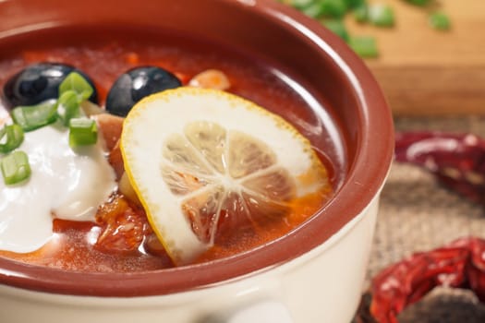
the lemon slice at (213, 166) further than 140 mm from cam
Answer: yep
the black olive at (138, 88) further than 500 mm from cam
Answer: nope
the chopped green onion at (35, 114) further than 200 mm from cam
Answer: yep
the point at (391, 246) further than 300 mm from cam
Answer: yep
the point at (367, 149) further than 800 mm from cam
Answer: nope
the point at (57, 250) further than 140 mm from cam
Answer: yep
